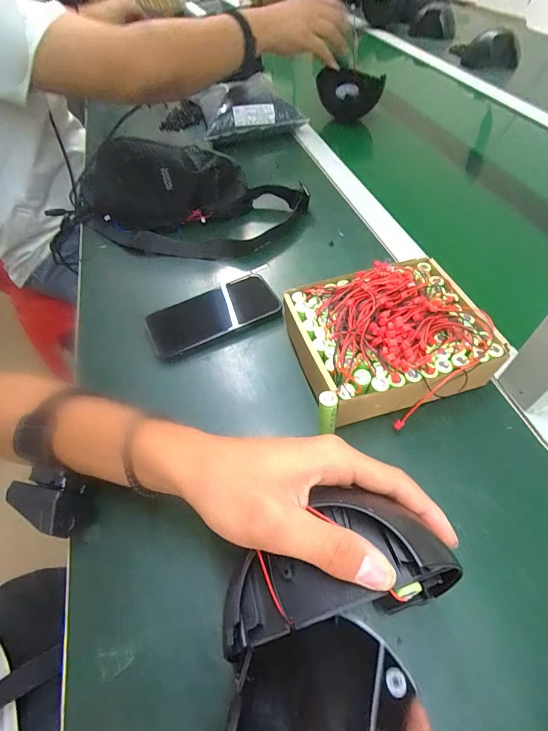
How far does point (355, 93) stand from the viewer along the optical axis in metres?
0.691

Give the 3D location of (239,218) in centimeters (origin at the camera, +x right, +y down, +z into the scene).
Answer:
(-5.0, -21.5, 53.2)

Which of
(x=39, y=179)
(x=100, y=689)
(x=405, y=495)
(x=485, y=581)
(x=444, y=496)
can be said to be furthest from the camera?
(x=39, y=179)

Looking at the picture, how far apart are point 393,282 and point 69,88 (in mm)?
769

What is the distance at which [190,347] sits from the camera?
38.2 cm

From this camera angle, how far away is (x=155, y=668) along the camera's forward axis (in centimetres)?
23.4

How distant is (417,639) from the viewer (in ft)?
0.786

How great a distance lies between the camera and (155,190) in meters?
0.504

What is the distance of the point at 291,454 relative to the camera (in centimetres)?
20.6

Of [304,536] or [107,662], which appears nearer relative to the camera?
[304,536]

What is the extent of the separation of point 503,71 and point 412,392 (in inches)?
39.27

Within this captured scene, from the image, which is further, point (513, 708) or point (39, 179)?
point (39, 179)

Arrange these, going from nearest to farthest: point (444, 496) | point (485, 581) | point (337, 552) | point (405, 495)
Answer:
point (337, 552)
point (405, 495)
point (485, 581)
point (444, 496)

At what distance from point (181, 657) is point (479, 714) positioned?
18.6 centimetres

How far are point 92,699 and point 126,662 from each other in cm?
2.7

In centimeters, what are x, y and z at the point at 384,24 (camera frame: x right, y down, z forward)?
(36.6, -112.5, 119.8)

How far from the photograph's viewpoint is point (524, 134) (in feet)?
3.632

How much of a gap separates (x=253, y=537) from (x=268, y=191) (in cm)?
48.3

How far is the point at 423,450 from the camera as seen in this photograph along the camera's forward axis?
1.027 feet

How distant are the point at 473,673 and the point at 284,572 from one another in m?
0.151

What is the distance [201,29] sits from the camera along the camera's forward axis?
538 millimetres

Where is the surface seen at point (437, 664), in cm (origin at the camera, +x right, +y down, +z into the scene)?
(10.5, 19.1, 23.2)

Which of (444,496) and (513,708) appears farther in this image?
(444,496)
